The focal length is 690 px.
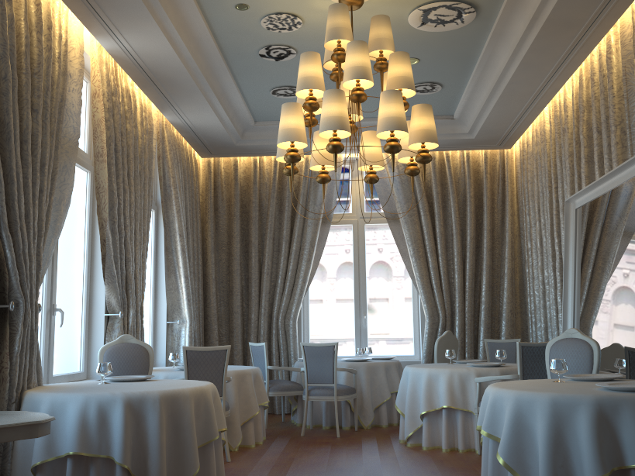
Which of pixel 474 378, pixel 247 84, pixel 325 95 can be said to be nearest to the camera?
pixel 325 95

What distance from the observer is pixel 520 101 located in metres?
8.61

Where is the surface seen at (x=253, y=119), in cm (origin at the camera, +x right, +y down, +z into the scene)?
(-93, -173, 1004)

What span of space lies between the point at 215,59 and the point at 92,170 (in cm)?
183

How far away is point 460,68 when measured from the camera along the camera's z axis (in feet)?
26.9

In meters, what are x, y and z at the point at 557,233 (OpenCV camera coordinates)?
(3.04, -0.05, 8.75)

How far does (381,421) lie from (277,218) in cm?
374

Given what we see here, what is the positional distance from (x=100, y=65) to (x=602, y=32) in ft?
16.6

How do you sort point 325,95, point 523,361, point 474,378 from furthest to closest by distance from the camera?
point 474,378, point 523,361, point 325,95

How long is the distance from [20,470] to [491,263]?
765 centimetres

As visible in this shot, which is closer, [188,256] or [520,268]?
[188,256]

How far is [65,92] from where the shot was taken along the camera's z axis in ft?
20.0

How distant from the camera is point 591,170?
7.58 metres

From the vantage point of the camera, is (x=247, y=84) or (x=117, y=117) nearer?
(x=117, y=117)

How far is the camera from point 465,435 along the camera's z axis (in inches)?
278

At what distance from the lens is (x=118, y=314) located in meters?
7.29

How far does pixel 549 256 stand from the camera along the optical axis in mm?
9223

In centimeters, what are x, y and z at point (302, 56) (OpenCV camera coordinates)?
(-13, -155, 584)

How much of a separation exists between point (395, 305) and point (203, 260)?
7702 mm

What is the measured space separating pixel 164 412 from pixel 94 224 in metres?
3.27

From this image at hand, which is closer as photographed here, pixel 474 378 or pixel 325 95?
pixel 325 95

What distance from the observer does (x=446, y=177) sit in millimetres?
10922

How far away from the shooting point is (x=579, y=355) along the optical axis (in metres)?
5.75
